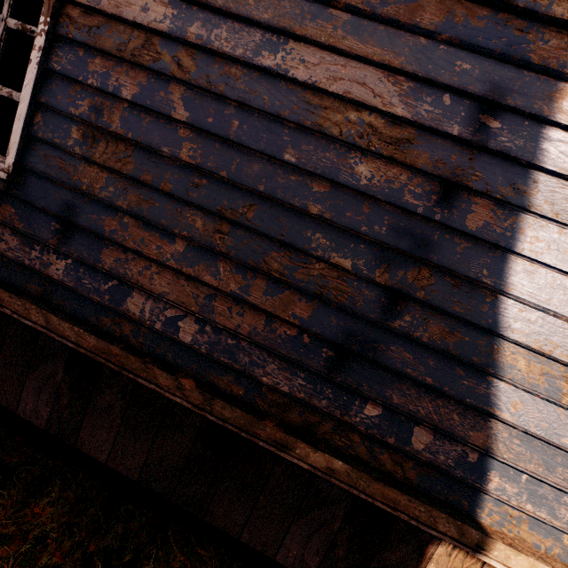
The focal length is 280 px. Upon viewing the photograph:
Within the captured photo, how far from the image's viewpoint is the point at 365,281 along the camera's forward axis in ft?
5.40

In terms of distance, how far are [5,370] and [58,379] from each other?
0.48 meters

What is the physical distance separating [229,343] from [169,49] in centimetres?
182

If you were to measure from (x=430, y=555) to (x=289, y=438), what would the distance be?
1.24 m

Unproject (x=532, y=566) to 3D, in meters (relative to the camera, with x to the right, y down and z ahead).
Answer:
(1.34, 1.52, 1.53)

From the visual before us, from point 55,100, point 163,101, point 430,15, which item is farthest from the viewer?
point 55,100

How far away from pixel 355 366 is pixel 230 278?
929mm

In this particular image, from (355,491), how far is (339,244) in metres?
1.44

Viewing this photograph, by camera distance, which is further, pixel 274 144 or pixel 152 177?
pixel 152 177

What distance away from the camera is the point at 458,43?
1454 millimetres

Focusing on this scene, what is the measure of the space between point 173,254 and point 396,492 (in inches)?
75.9

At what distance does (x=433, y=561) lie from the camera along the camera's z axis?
1836 mm

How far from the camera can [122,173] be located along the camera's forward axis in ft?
5.92

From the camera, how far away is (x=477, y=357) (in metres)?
1.57

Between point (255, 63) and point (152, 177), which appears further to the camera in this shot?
point (152, 177)

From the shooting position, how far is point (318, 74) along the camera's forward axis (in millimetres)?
1571

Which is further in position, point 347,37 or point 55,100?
point 55,100

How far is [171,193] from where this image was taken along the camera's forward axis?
1765 millimetres

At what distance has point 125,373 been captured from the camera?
1827 mm

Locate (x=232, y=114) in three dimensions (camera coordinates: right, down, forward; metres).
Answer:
(-0.31, -1.00, 1.67)

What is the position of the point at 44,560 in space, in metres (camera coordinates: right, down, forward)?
(-1.39, 1.61, 1.65)

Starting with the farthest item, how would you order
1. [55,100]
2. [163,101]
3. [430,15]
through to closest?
[55,100]
[163,101]
[430,15]

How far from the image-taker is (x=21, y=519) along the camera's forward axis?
185 centimetres
